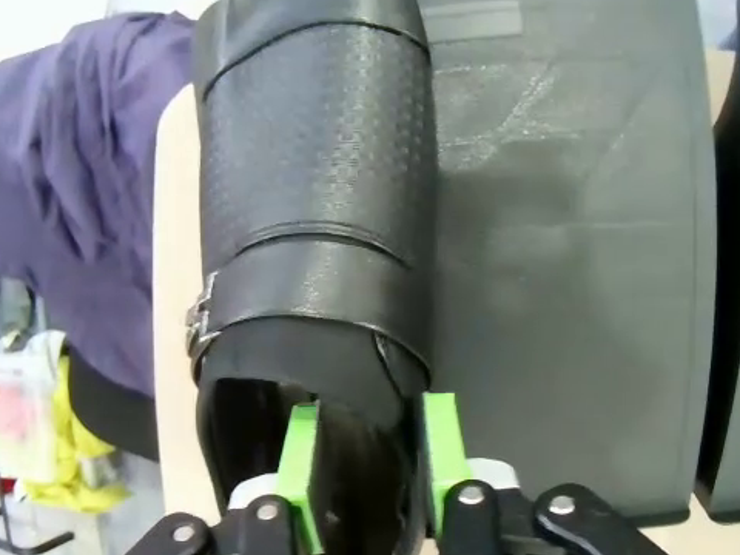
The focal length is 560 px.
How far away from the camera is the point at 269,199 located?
155mm

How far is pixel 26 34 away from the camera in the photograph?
5.106 feet

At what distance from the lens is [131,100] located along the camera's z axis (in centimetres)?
51.8

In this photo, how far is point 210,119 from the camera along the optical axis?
7.13 inches

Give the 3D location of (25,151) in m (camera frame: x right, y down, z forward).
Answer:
(-0.413, -0.151, 0.572)

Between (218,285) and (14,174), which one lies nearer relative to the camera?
(218,285)

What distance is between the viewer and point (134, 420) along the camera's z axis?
2.993 ft

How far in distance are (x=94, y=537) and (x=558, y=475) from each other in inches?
63.93

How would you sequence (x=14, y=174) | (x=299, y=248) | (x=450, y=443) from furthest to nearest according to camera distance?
(x=14, y=174) → (x=299, y=248) → (x=450, y=443)

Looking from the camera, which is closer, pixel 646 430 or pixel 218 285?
pixel 218 285

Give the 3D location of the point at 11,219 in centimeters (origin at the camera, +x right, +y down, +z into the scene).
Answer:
(-50.3, -8.2, 67.3)

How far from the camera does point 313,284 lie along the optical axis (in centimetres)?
14.0

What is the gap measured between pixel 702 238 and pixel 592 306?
0.173ft

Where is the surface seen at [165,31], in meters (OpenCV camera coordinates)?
(-0.217, -0.262, 0.530)

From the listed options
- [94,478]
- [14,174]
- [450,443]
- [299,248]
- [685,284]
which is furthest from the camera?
[94,478]

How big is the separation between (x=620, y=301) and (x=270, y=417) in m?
0.139

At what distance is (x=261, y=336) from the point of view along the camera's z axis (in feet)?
0.448

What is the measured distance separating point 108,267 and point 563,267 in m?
0.670

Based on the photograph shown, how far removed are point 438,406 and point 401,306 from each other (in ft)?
0.093

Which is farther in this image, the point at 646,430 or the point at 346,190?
the point at 646,430

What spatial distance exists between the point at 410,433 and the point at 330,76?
0.104m

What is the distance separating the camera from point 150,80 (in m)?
0.505

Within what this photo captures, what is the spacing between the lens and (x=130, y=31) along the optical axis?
52.4 cm
